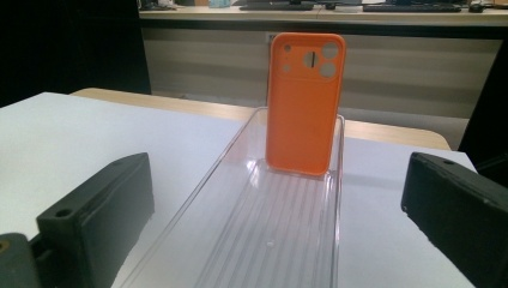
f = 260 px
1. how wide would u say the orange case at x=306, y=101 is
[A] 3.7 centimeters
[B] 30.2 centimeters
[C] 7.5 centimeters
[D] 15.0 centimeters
C
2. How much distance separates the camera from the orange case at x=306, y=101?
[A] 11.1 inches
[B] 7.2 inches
A
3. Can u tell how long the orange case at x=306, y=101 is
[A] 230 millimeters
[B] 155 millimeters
B
